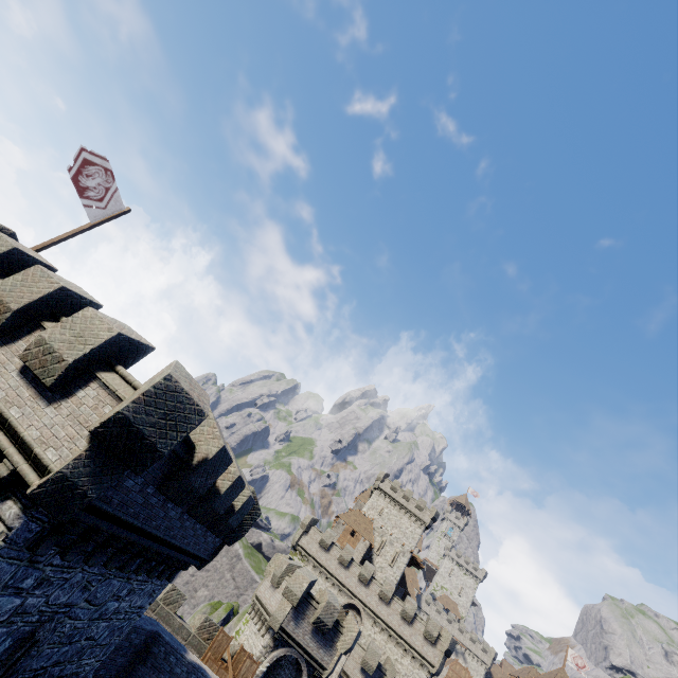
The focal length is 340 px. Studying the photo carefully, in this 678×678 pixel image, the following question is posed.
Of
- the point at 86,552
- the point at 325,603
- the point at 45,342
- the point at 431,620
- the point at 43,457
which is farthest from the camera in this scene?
the point at 431,620

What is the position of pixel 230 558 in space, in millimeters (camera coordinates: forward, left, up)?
(74125, 23743, -48065)

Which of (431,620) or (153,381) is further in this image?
(431,620)

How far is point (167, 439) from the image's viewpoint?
287 inches

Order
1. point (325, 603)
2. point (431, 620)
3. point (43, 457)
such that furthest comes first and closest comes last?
point (431, 620) > point (325, 603) > point (43, 457)

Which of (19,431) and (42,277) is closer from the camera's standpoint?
(19,431)

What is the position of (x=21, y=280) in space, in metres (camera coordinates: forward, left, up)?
(8.96, 8.39, 1.55)

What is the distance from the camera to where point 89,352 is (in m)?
7.75

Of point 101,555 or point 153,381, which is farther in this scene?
point 101,555

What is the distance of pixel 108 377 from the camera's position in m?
7.84

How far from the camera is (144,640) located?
1650cm

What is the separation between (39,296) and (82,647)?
424 inches

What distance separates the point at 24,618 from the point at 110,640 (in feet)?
19.4

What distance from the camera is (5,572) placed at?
6617 millimetres

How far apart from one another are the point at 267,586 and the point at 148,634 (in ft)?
40.6

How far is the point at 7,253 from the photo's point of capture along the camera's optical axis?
9719mm

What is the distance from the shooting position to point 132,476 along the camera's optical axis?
7555 mm

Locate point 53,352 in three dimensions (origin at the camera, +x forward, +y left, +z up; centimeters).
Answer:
(769, 647, -30)

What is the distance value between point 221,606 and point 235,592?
1337 inches

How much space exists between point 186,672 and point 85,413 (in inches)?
721

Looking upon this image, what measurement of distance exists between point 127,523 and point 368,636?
42765 mm

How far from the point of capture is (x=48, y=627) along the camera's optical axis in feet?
27.6

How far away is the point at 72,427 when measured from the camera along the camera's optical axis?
7102mm
